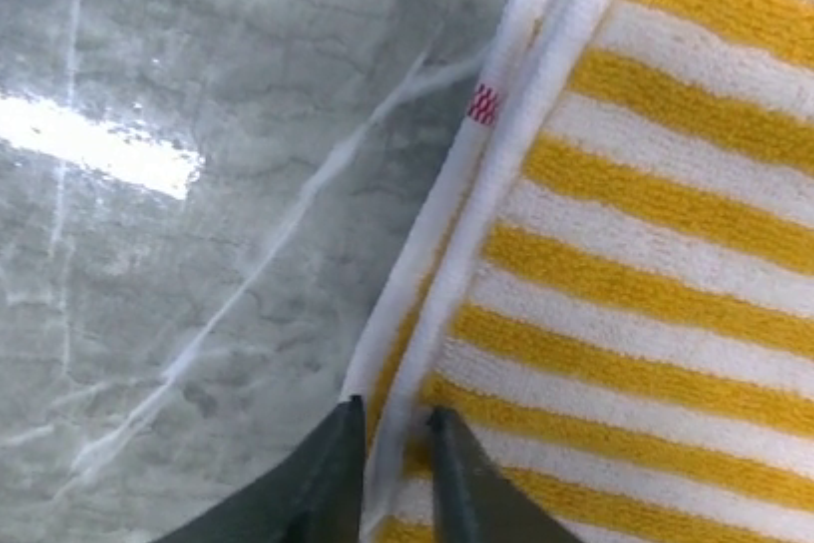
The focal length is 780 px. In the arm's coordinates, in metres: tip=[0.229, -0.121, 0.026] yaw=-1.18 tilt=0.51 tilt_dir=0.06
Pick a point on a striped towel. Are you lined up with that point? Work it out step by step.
Striped towel: pixel (731, 278)
Going straight down, the gripper lands at: (390, 396)
Error right in the image ~ 0.068 m
Error up in the image ~ 0.023 m
Image right, in the arm's axes = (cos(yaw), sin(yaw)) = (cos(-1.18), sin(-1.18)) = (0.381, -0.925)
Image up, in the arm's axes = (-sin(yaw), cos(yaw)) = (0.925, 0.381)
Move = error right * image right + error up * image up = 0.068 * (0.381, -0.925) + 0.023 * (0.925, 0.381) = (0.047, -0.054) m
New position = tip + move = (0.229, -0.121) + (0.047, -0.054) = (0.276, -0.175) m
Distance to move = sqrt(0.047**2 + (-0.054)**2) = 0.072 m
Lined up (within 0.02 m)? 0.072 >= 0.02, so no
